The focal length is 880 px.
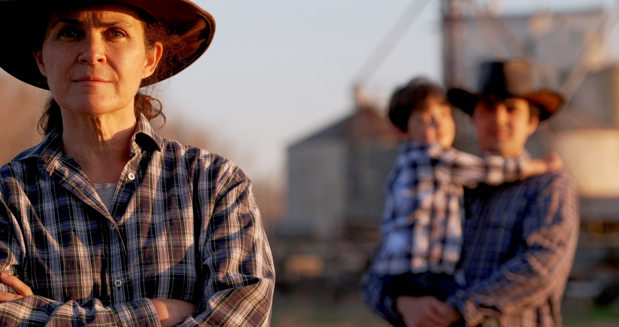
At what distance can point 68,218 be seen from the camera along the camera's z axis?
2.47 meters

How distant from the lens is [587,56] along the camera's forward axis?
142ft

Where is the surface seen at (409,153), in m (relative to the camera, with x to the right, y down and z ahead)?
(0.46, -0.05, 4.03)

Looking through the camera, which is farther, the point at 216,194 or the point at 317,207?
the point at 317,207

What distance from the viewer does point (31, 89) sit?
24.6 m

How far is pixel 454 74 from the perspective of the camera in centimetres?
2879

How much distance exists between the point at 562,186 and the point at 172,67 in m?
1.70

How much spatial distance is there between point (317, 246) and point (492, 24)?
10.0 m

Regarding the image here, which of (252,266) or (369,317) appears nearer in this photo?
(252,266)

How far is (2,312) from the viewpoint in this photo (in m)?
2.31

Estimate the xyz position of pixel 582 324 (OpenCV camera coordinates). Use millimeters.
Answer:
(5521, 3254, 18030)

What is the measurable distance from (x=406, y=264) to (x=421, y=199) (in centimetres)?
29

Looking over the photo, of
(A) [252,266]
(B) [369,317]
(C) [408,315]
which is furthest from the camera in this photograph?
(B) [369,317]

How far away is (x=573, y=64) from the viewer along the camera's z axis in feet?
145

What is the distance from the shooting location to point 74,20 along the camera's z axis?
254 cm

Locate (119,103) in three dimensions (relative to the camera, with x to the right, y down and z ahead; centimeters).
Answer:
(-56, -18, 259)

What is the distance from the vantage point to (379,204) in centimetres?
3525

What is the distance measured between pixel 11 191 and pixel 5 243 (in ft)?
0.52

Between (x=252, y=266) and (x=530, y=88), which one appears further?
(x=530, y=88)

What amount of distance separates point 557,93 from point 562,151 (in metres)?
32.0

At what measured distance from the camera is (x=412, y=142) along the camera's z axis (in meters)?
4.16

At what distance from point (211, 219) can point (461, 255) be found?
1.47 meters

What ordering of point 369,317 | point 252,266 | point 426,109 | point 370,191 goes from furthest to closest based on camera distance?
point 370,191 > point 369,317 > point 426,109 > point 252,266
